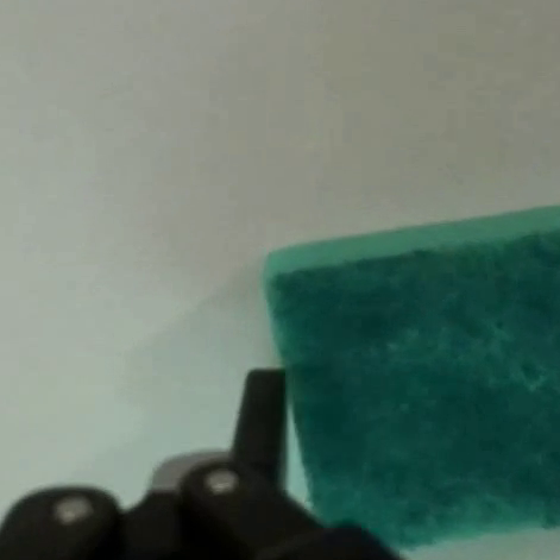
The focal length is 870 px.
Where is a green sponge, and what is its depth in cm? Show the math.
Position in the image: (505, 343)
Opposite edges: (486, 217), (538, 526)
Size in pixels = √((538 − 486)² + (526 − 217)²) = 313 px
Actual size ≈ 6.0 cm
Distance from the camera = focal length × actual size ÷ size in pixels = 870 × 6.0 ÷ 313 = 16.7 cm
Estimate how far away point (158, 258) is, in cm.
17.5
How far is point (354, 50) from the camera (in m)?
0.163
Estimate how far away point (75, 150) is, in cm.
16.9
